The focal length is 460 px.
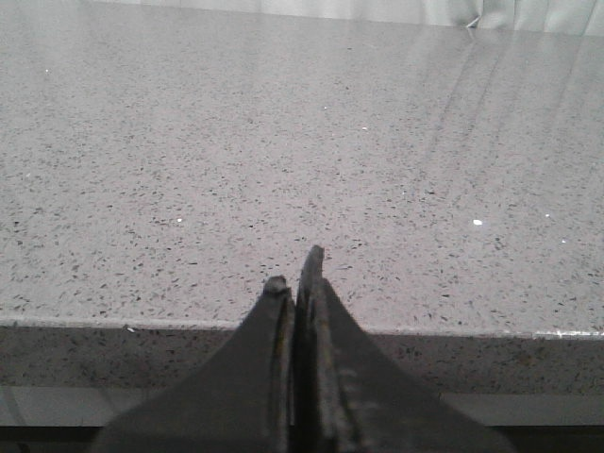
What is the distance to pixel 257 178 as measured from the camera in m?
0.283

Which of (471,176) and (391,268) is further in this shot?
(471,176)

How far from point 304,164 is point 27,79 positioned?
27.3 centimetres

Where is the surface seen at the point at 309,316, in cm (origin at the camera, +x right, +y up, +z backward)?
(0.1, -2.5, -10.3)

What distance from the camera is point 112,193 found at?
0.258 metres

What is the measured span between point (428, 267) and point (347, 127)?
0.168 m

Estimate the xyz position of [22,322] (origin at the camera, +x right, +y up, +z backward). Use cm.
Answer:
(-10.7, -4.5, -17.8)

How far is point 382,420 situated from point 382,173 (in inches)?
9.72

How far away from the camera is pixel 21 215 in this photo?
0.772ft

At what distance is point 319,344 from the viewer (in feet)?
0.282

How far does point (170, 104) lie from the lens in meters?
0.379

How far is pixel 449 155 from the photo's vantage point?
329mm

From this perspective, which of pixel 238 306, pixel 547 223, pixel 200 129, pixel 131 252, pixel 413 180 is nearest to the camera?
pixel 238 306

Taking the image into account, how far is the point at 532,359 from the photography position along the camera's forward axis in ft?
0.637

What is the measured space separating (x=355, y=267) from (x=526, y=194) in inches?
5.40

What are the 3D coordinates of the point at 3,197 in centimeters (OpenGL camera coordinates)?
(-15.9, 0.4, -24.8)

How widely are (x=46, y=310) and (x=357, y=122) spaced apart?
0.261m

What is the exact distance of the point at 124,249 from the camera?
218 mm

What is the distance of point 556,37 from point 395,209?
2.051ft

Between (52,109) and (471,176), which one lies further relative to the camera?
(52,109)

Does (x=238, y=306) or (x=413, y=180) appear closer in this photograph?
(x=238, y=306)

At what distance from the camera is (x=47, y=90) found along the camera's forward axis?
15.18 inches

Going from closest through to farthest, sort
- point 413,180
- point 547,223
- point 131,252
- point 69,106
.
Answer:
point 131,252
point 547,223
point 413,180
point 69,106
